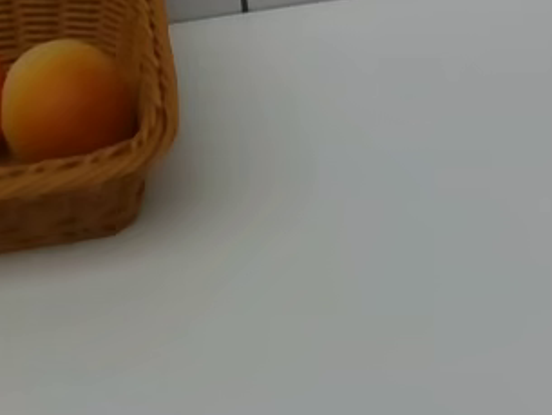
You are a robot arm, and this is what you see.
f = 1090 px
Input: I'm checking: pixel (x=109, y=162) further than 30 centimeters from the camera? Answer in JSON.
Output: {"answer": true}
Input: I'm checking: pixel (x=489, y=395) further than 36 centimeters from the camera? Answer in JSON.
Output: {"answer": true}
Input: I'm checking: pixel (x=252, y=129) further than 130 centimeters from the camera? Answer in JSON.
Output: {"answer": false}
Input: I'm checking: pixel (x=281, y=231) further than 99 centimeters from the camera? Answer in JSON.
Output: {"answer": false}
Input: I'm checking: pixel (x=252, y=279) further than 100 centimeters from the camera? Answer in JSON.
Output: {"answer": false}
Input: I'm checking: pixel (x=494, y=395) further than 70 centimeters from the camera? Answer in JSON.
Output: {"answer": false}
